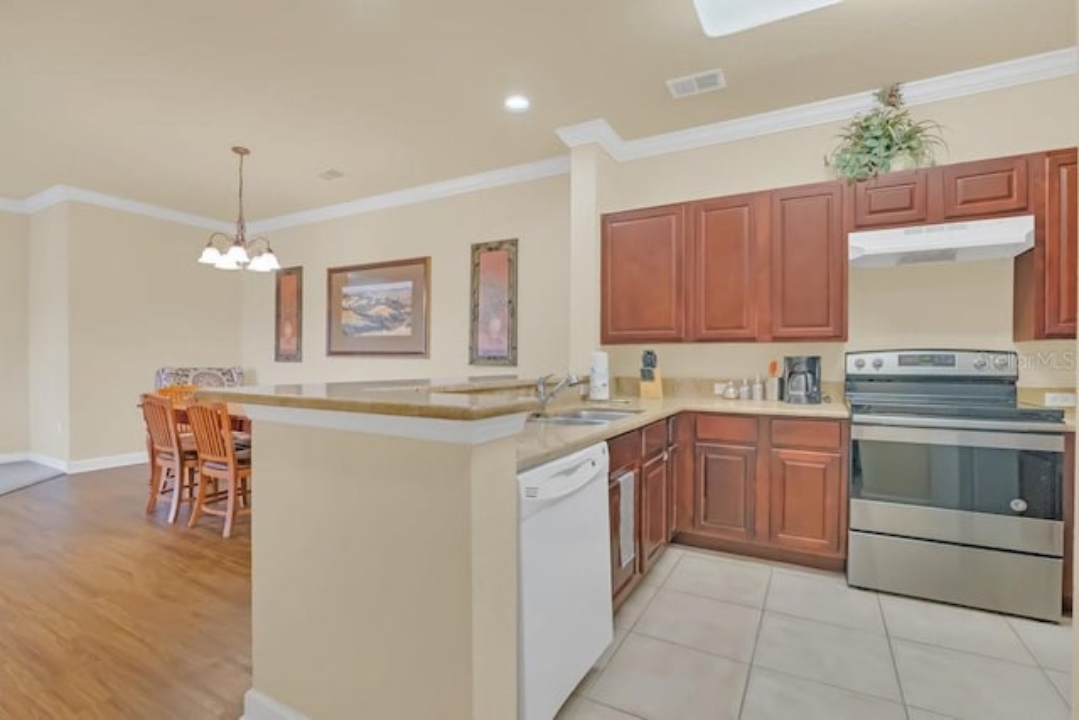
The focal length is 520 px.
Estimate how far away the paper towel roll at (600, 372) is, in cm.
338.3
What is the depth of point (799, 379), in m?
3.227
